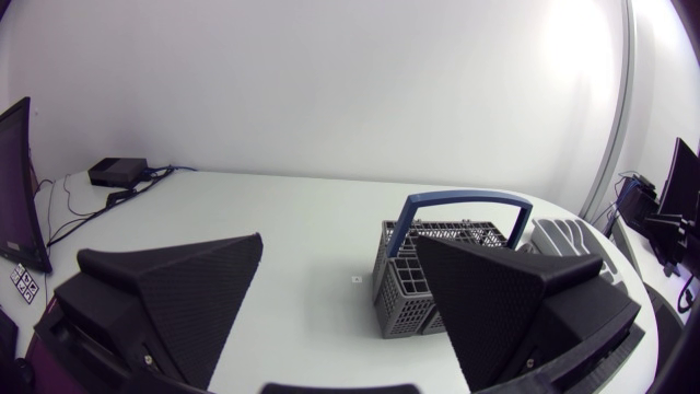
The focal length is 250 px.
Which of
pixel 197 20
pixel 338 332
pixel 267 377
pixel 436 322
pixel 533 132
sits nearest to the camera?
pixel 267 377

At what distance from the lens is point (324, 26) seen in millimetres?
551

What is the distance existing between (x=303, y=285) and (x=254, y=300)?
0.089 m

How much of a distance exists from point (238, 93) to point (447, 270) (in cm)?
68.4

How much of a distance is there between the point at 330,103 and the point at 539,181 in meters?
0.925

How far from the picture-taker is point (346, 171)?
29.61 inches

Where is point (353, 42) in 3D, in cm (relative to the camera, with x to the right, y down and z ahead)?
(3.7, -35.3, 57.3)

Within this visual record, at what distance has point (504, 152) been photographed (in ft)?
2.435

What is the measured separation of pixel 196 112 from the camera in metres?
0.635

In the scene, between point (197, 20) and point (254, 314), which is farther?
point (197, 20)

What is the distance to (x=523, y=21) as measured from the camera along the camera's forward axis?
0.515 meters

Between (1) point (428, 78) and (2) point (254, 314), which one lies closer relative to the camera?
(2) point (254, 314)

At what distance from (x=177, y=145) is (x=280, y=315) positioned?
2.108 ft

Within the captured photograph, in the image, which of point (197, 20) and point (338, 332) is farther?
point (197, 20)

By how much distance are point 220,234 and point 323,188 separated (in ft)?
1.025

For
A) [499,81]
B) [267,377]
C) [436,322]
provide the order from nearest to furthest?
[267,377] < [436,322] < [499,81]

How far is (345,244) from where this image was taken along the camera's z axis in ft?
1.622

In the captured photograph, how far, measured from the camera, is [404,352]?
286mm

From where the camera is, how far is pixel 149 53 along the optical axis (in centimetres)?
52.4

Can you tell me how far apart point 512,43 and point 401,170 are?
22.56 inches

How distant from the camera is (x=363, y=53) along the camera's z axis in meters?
0.589

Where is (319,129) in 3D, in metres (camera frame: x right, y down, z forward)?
(-0.055, -0.137, 0.687)

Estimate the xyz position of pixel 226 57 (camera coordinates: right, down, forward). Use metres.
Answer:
(-0.307, -0.330, 0.569)
